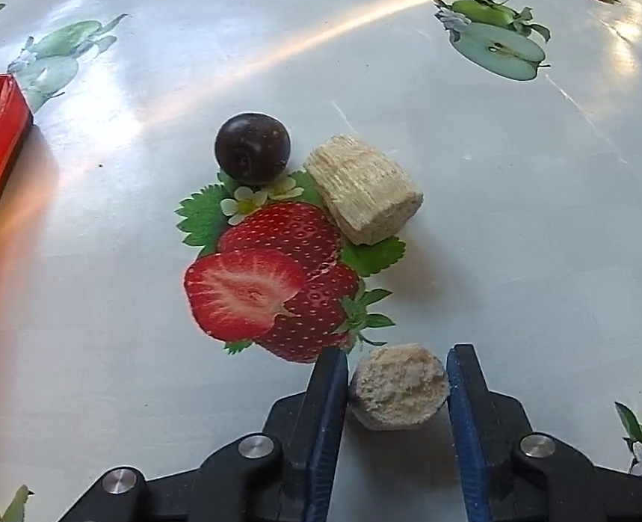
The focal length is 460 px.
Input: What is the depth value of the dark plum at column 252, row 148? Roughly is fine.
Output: 16 centimeters.
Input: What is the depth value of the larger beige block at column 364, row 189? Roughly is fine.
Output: 14 centimeters.
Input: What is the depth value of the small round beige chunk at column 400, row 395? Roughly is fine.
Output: 11 centimeters.
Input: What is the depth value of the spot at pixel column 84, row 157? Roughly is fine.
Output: 18 centimeters.
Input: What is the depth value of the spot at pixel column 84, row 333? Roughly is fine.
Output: 14 centimeters.
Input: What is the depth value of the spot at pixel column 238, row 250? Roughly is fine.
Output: 16 centimeters.
